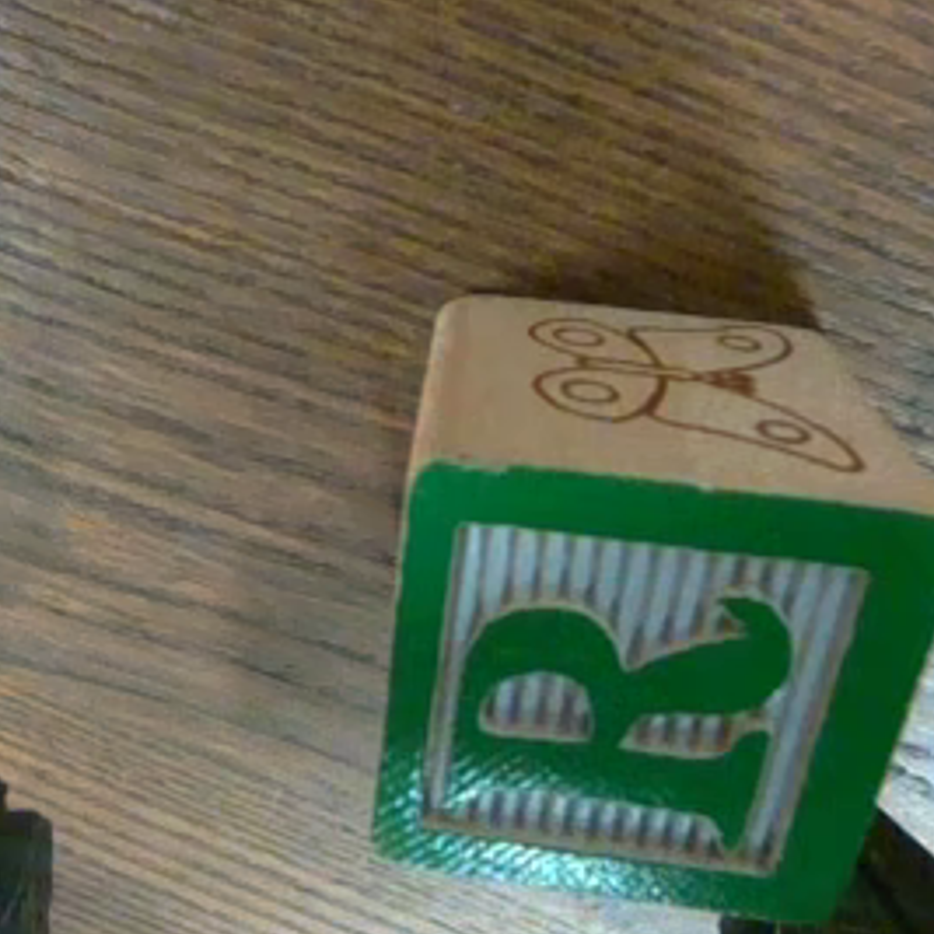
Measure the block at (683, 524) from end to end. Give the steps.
True size ≈ 4.0 cm
Endpoints: (629, 893), (713, 322)
Size in pixels = √((713 − 629)² + (893 − 322)²) = 577 px
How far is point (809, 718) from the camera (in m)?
0.064
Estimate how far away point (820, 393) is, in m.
0.073
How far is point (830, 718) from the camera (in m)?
0.064
